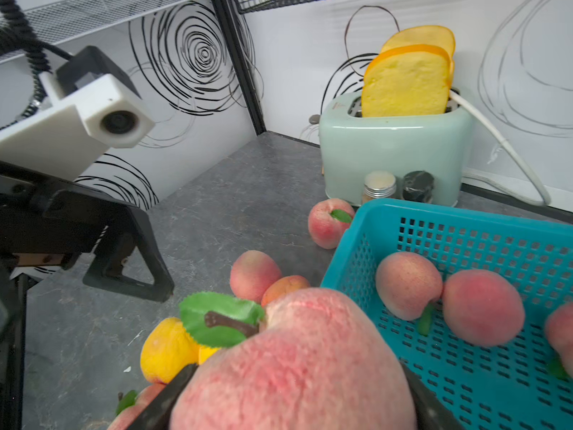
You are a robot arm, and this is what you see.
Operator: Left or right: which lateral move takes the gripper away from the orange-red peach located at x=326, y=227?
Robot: left
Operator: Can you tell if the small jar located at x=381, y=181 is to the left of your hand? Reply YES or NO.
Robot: NO
